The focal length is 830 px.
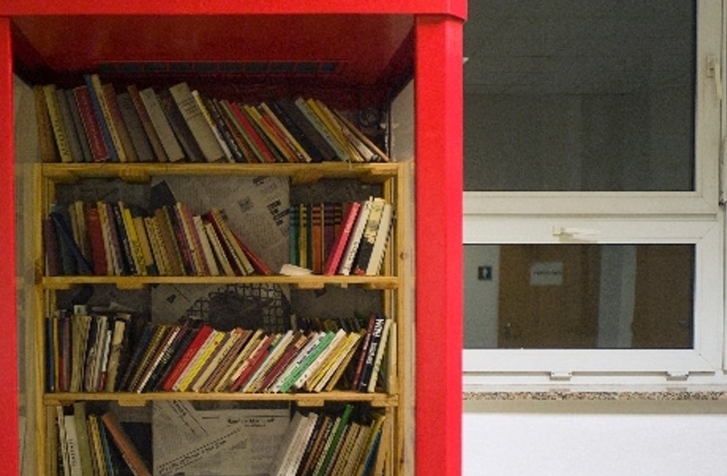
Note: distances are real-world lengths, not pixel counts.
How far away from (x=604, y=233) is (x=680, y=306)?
17.2 inches

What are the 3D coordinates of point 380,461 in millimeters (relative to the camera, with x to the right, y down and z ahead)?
(46, 699, 2549)

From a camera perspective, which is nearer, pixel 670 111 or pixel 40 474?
pixel 40 474

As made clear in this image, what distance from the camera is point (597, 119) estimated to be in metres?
3.52

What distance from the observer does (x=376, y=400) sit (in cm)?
243

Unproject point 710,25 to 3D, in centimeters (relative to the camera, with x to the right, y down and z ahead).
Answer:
(133, -81, 362)

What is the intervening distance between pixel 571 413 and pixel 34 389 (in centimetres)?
200

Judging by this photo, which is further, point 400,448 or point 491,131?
point 491,131

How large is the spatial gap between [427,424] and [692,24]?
2339 millimetres

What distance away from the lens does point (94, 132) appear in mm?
2506

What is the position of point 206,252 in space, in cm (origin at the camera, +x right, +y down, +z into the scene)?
(-49, 5, 253)

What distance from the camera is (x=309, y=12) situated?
2.05 meters

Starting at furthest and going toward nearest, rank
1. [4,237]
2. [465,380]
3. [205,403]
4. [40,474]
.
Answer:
1. [465,380]
2. [205,403]
3. [40,474]
4. [4,237]

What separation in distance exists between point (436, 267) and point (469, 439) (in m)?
1.32

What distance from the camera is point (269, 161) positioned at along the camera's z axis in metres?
2.58

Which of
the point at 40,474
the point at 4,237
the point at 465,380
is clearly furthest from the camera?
the point at 465,380

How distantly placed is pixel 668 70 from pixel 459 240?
6.31 feet

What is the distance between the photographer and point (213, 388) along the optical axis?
245cm

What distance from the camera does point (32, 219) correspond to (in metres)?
2.32

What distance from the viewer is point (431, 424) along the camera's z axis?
2056mm

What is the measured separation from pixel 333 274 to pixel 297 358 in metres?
0.28

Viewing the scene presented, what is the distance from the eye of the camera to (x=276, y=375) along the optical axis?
8.23 feet

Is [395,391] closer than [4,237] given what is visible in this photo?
No
